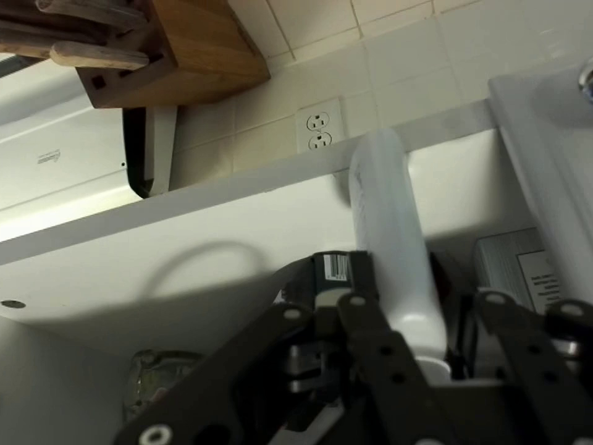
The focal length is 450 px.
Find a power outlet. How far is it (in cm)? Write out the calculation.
Location: (318, 118)
Edge pixels: (297, 130), (343, 119)
Size in the image = sqrt((343 - 297)^2 + (130 - 119)^2) = 47 px
True size ≈ 6.9 cm
Distance = focal length * true size / size in the image = 450 * 6.9 / 47 = 66.1 cm
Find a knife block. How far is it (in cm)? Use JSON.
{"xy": [206, 65], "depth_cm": 52.1}
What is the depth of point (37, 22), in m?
0.396
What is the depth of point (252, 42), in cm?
70.1
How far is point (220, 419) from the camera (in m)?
0.087
